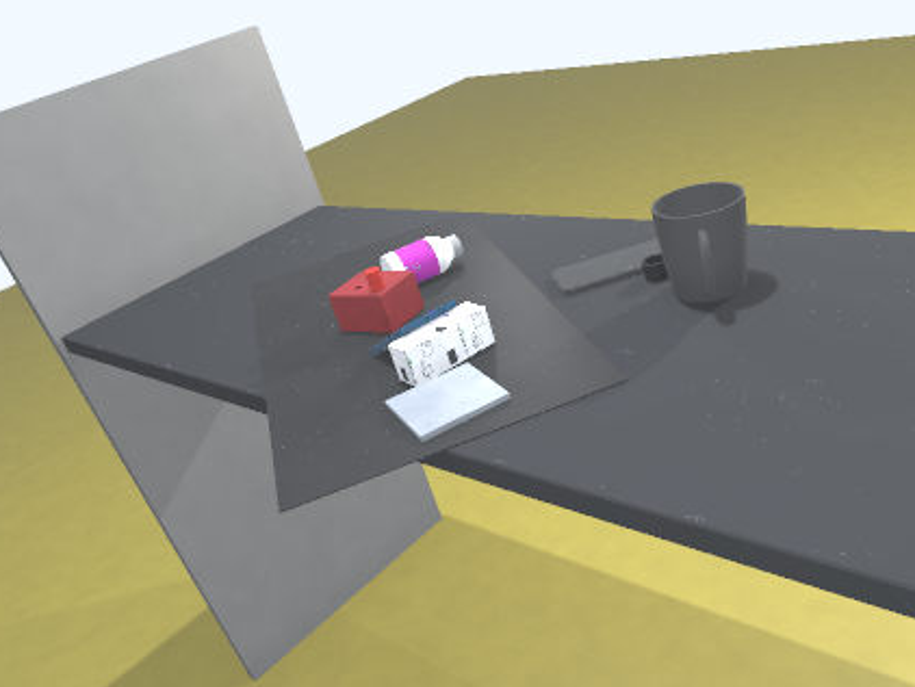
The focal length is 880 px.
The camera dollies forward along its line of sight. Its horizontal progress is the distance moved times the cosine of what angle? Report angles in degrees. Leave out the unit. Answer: 24
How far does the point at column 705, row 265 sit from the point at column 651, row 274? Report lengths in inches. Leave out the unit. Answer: 5.8
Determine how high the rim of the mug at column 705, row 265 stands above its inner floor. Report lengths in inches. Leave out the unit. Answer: 3.7
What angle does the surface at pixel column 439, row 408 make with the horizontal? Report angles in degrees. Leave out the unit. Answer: 0
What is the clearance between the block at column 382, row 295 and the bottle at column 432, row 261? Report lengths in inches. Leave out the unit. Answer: 1.1
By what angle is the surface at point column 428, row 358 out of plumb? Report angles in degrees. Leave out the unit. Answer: 0
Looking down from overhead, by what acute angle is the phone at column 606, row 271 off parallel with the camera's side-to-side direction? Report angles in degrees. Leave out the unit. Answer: 7
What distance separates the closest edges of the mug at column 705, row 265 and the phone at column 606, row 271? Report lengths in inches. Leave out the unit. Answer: 1.8
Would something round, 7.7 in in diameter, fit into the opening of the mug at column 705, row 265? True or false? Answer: False
